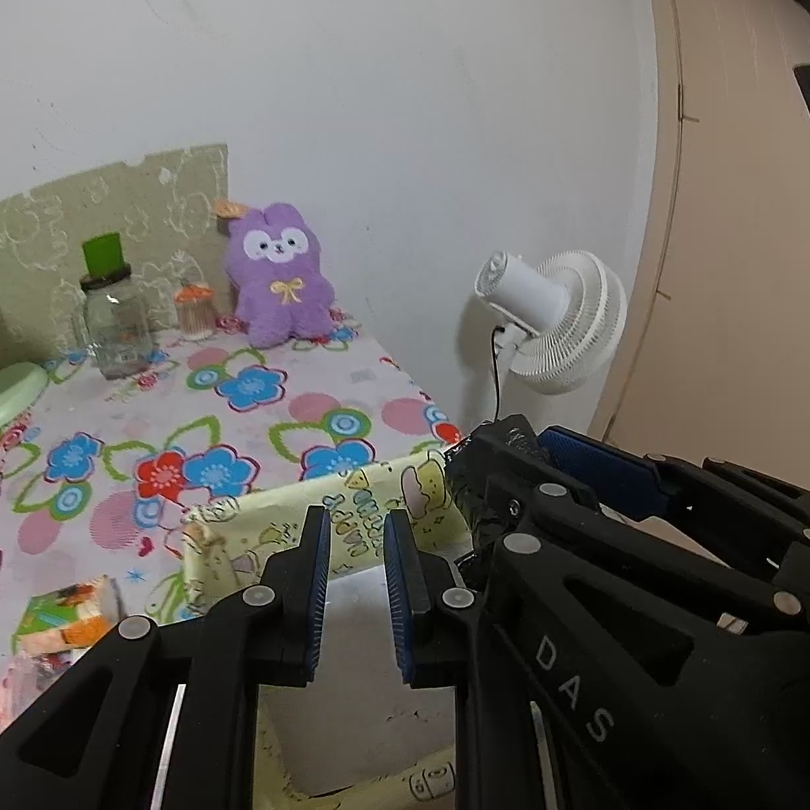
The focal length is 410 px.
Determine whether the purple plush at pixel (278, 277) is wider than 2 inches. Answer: yes
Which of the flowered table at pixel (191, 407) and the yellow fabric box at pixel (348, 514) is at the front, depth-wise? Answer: the yellow fabric box
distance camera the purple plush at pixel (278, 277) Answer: approx. 50.3 centimetres
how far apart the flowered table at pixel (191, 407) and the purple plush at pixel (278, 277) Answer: approx. 20.7 centimetres
